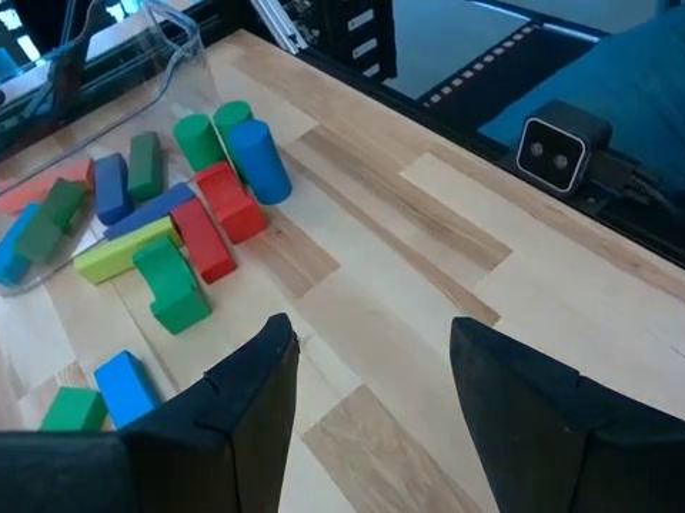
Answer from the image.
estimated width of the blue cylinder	1 inch
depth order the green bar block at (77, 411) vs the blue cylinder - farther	the blue cylinder
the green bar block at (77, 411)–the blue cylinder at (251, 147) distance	8 inches
